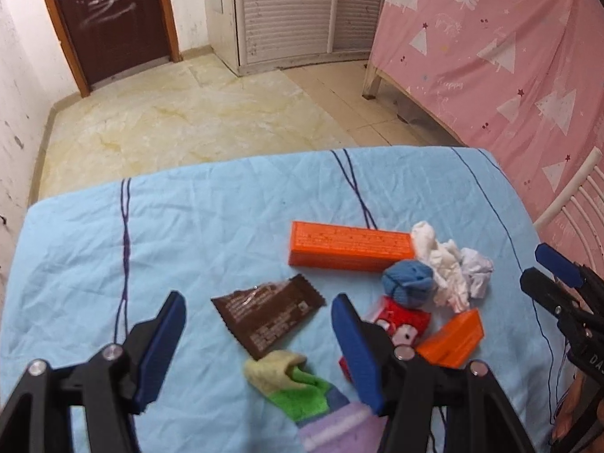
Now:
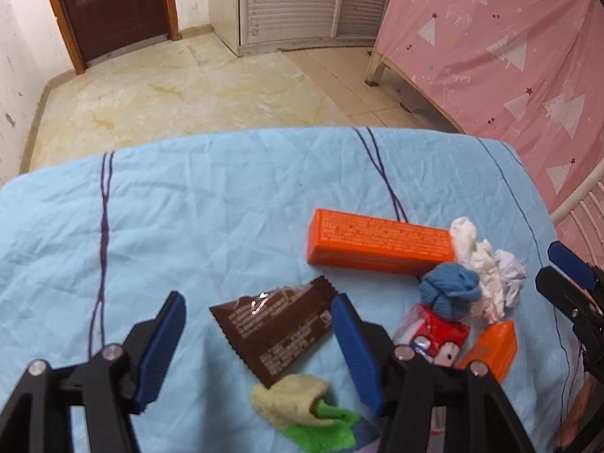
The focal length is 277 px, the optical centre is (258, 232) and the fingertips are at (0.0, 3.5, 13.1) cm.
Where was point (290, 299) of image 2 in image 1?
[273, 292]
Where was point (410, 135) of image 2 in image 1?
[383, 152]
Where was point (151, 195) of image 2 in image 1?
[163, 215]
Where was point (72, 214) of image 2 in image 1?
[97, 231]
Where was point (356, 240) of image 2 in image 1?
[325, 244]
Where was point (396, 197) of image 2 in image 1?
[366, 208]
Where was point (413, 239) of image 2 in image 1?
[375, 242]
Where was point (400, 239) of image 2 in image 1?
[363, 242]
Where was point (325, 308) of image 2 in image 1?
[302, 299]
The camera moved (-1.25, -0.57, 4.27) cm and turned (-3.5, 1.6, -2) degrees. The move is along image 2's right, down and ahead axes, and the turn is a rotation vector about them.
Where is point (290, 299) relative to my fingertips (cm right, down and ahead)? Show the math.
In image 1: (273, 292)
Lens distortion: small
With the camera's turn undone = (273, 292) rotated by (3.5, -1.6, 2) degrees = (263, 275)
Parallax in x = 263 − 290 = -27 px
Pixels from centre = 263 − 258 = 5 px
Depth = (focal length × move right − pixels from centre × move ahead) ÷ parallax = (277 × (-1.25) − 5 × 4.27) ÷ (-27) = (-346.25 − 21.35) ÷ (-27) = -367.6 ÷ (-27) = 13.6 cm
Right of the camera = (x − centre x) × depth ÷ focal length = (290 − 258) × 13.6 ÷ 277 = 1.6 cm
Down from the camera = (y − centre y) × depth ÷ focal length = (299 − 232) × 13.6 ÷ 277 = 3.3 cm
Offset = (right, down, depth) − fingertips = (1.6, 3.3, 13.6) − (0.0, 3.5, 13.1) = (1.6, -0.2, 0.5) cm
Between the fingers? maybe
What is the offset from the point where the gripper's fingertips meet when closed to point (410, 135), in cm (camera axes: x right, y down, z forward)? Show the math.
In image 1: (383, 152)
Lens distortion: too large to triangulate
Depth ≈ 21.1 cm
Right of the camera ≈ 13.8 cm
Down from the camera ≈ -8.8 cm
Offset = (right, down, depth) − fingertips = (13.8, -8.8, 21.1) − (0.0, 3.5, 13.1) = (13.8, -12.3, 8.0) cm
Between the fingers? no
